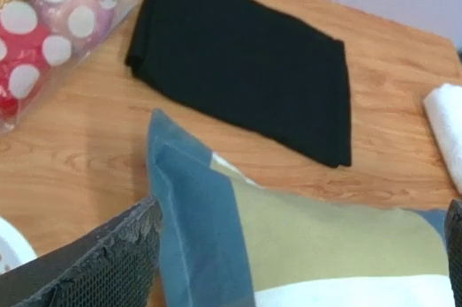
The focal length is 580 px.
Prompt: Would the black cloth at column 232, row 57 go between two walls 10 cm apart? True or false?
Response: False.

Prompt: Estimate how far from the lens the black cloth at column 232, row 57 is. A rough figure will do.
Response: About 71 cm.

